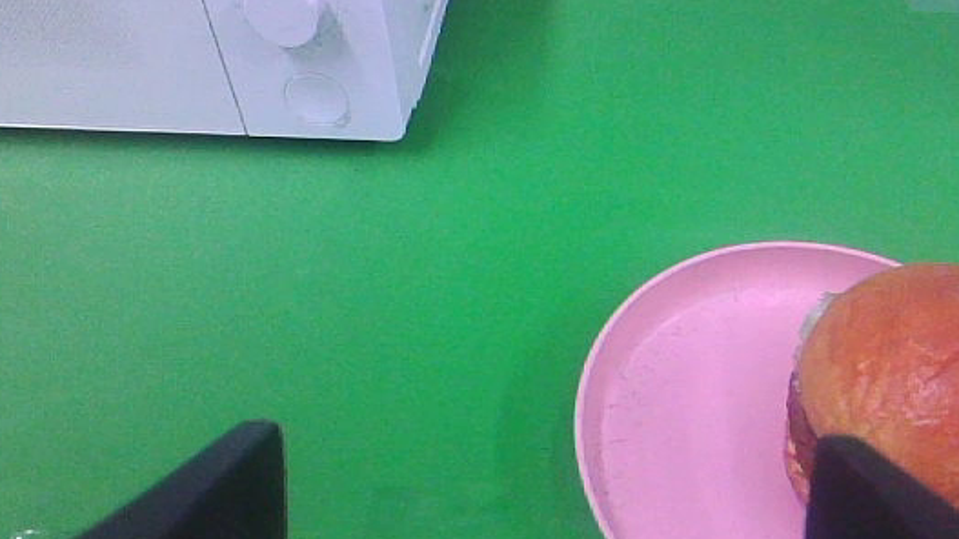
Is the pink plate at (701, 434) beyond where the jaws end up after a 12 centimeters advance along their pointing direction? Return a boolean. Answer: True
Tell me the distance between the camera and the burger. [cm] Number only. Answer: 29.1
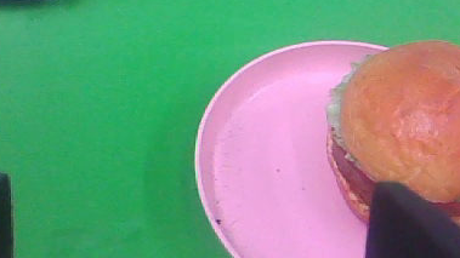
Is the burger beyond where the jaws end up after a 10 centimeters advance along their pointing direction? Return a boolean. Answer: True
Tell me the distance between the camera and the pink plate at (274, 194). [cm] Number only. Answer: 39.0
